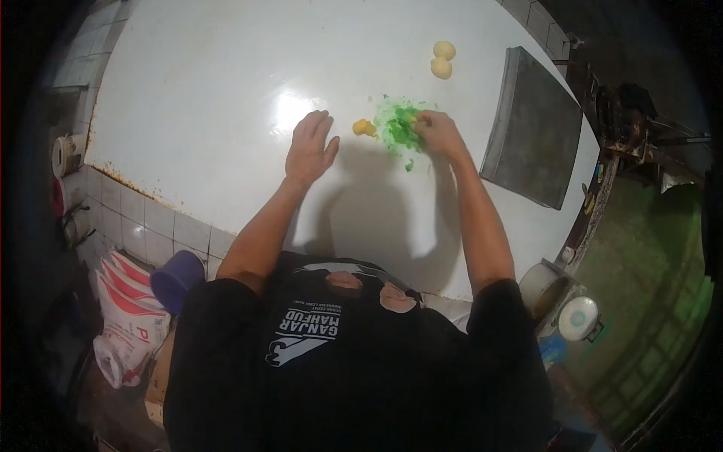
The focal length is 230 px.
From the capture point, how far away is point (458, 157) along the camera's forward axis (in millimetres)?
388

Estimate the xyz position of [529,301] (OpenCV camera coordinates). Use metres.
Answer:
(0.640, 0.314, 0.716)

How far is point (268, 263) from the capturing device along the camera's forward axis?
0.350 metres

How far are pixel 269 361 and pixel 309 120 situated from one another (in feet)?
1.418

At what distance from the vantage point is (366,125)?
18.37 inches

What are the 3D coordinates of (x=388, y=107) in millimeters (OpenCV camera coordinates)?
(46, -267, 488)

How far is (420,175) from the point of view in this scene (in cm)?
56.6

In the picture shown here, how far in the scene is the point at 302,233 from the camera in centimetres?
55.8

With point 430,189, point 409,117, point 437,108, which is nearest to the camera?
point 409,117

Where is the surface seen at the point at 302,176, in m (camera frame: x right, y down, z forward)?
(-0.137, -0.096, 0.458)

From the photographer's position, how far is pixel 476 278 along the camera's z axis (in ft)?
1.202

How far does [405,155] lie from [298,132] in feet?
0.844

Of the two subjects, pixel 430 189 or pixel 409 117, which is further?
pixel 430 189

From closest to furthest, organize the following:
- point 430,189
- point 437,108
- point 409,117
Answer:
point 409,117 → point 437,108 → point 430,189

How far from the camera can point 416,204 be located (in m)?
0.598

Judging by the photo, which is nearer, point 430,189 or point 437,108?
point 437,108

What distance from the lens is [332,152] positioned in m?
0.477

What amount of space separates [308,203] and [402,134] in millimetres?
275

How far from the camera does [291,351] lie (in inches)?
7.13

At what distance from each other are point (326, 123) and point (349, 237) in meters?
0.292

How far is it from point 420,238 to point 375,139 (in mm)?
298

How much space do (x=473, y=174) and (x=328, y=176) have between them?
1.039 feet
